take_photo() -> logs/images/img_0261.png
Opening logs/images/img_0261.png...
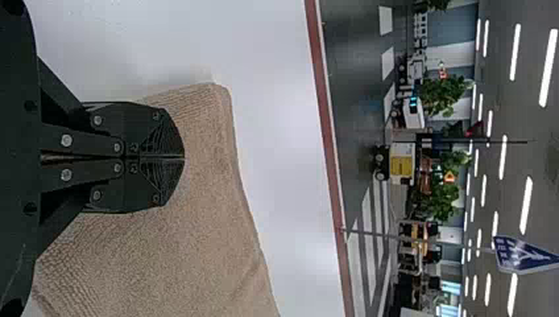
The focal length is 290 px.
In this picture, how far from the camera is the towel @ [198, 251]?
Its depth is about 25 cm.

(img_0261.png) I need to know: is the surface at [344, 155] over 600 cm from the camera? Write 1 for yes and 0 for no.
0

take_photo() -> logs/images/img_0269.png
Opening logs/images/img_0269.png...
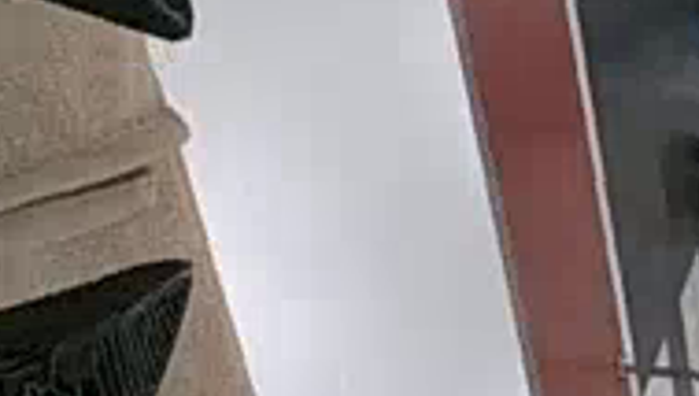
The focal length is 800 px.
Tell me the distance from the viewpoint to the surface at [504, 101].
Looks like 274 cm.

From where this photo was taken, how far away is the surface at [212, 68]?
About 36 cm.

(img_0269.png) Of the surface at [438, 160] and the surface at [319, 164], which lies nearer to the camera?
The surface at [319, 164], I think.

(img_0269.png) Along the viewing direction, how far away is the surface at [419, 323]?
50 cm or so.

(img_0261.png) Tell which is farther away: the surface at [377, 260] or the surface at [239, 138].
The surface at [377, 260] sits farther back.

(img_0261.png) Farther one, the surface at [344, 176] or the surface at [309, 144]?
The surface at [344, 176], I'd say.

